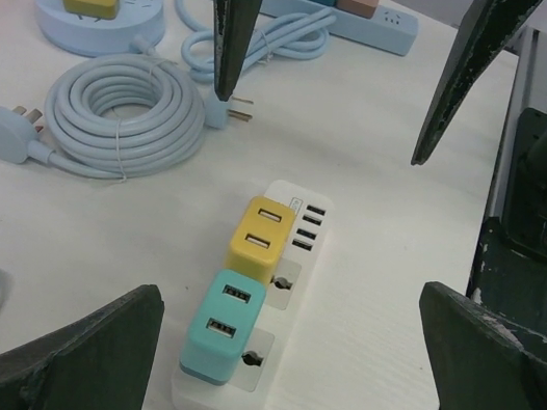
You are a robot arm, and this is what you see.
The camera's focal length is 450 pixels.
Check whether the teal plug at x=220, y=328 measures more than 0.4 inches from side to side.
yep

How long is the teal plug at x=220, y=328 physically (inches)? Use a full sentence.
The longest side of the teal plug at x=220, y=328 is approximately 2.0 inches.

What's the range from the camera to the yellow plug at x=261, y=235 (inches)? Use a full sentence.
The yellow plug at x=261, y=235 sits 8.9 inches from the camera.

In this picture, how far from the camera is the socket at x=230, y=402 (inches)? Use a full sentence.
In camera coordinates, the socket at x=230, y=402 has a depth of 8.7 inches.

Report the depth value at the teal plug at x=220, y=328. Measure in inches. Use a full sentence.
By my estimate, the teal plug at x=220, y=328 is 7.8 inches from the camera.

